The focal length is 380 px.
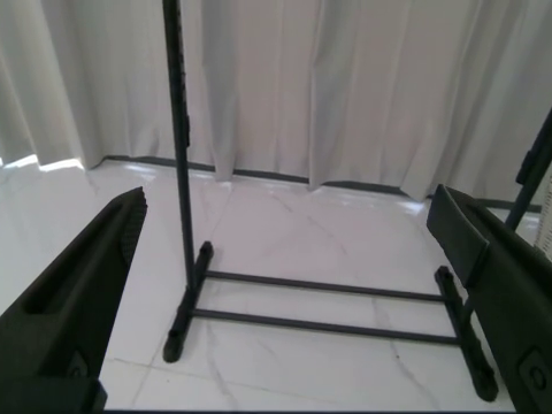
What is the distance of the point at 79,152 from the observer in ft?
4.91

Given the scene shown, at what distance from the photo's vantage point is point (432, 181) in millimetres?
1433

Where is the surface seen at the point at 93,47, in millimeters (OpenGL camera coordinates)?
(-686, 601, -1371)

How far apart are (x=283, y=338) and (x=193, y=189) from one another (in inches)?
30.18

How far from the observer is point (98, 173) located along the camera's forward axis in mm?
1513

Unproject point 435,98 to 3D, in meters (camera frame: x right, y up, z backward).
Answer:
(0.566, 0.387, -1.353)

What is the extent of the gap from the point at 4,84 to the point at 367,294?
153.9 cm

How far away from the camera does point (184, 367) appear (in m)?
0.84

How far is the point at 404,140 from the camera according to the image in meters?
1.45

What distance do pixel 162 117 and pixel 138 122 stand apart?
111 millimetres

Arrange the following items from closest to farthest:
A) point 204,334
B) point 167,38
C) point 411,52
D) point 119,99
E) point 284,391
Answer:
point 167,38 → point 284,391 → point 204,334 → point 411,52 → point 119,99

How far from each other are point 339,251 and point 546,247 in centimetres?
58.0

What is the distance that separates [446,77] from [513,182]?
19.31 inches

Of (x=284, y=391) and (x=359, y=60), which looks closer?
(x=284, y=391)

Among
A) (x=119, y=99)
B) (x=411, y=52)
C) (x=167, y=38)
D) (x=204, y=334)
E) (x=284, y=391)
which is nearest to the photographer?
(x=167, y=38)

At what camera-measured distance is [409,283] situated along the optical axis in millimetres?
1131

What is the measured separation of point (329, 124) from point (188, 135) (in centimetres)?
78.7

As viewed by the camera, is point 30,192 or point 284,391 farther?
point 30,192

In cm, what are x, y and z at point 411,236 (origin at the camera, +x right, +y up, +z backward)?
(47.4, -10.4, -133.2)

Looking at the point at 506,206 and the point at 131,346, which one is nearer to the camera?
the point at 131,346

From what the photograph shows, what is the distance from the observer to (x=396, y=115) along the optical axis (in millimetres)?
1414

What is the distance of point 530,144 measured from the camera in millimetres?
1377

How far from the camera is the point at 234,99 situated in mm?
1444
